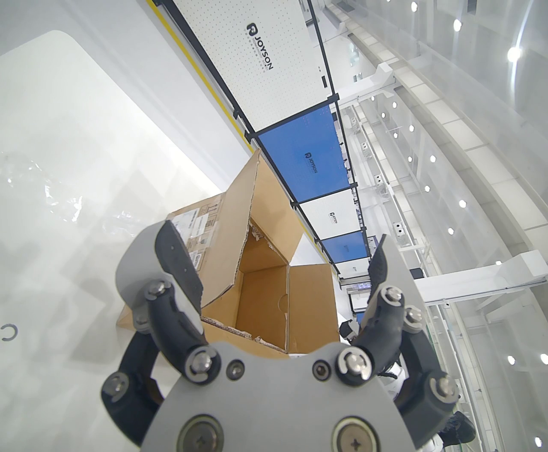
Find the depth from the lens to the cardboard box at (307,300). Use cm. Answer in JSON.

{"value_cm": 52.4}

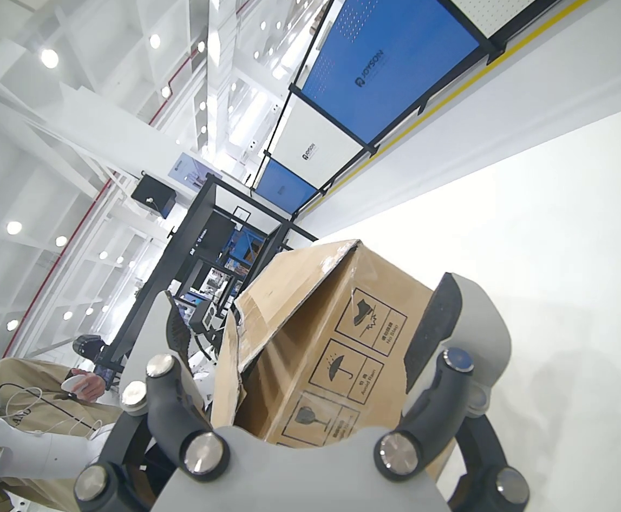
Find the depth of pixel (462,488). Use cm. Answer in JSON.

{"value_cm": 6.4}

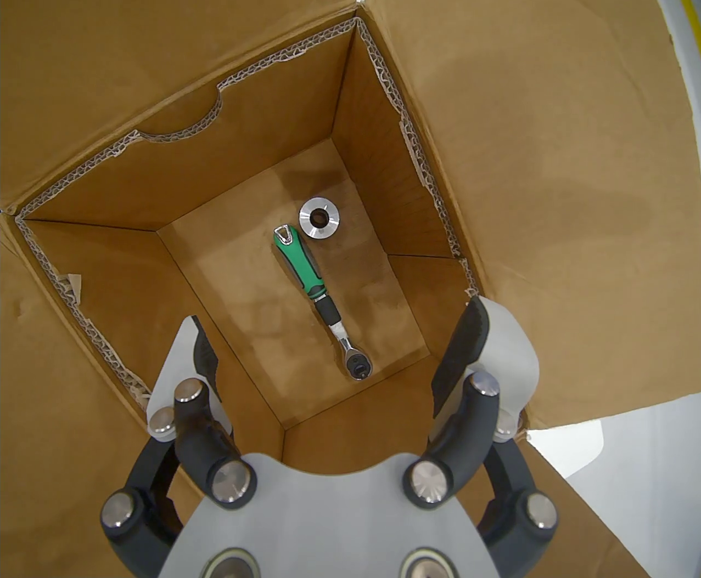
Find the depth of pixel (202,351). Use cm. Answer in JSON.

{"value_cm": 10.5}

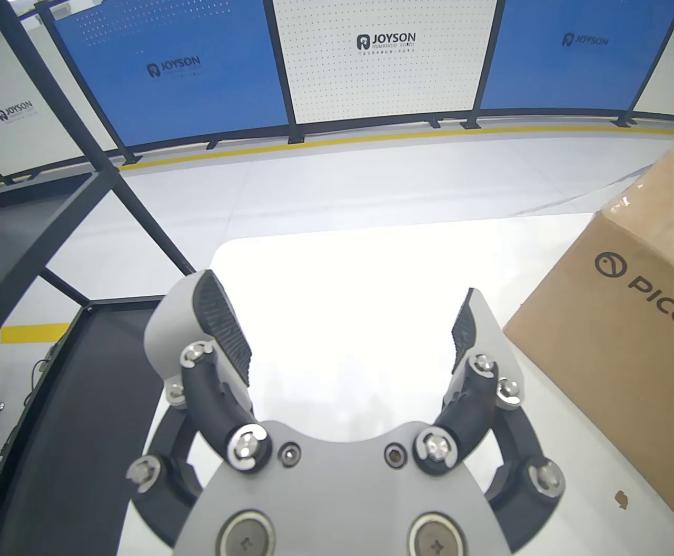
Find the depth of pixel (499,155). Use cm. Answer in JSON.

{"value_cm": 174.9}

